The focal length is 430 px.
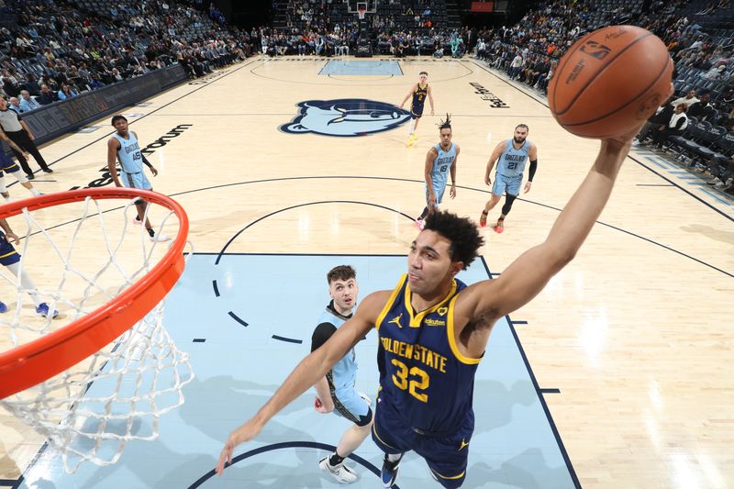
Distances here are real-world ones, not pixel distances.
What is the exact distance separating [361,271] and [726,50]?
14.7m

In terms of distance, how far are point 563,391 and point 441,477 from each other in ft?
6.28

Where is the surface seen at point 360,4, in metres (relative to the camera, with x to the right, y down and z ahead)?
(-0.42, -14.77, 26.50)

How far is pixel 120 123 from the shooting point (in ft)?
17.6

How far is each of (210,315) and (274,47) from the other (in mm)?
24616

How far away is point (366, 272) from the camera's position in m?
5.32

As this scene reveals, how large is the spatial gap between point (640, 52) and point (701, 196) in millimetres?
7892

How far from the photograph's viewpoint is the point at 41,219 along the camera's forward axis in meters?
6.42

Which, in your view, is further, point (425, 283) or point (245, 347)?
point (245, 347)

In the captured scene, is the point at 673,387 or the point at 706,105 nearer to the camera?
the point at 673,387

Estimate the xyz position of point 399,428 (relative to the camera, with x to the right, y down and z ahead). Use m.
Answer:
(0.17, 0.97, 2.27)

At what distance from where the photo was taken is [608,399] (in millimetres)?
3736

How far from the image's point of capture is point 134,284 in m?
2.10

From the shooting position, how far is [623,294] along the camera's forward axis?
5.06m

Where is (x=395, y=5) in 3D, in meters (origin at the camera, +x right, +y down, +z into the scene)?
(2.00, -16.49, 29.83)

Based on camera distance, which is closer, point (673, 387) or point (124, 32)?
point (673, 387)

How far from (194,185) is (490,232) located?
523 centimetres

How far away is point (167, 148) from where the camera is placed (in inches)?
383

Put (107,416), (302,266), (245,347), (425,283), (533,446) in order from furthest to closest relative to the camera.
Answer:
(302,266) → (245,347) → (533,446) → (107,416) → (425,283)

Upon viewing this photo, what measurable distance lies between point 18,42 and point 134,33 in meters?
6.90

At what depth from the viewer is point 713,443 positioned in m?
3.38

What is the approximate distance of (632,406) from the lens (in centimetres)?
368

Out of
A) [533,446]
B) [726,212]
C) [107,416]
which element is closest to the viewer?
[107,416]
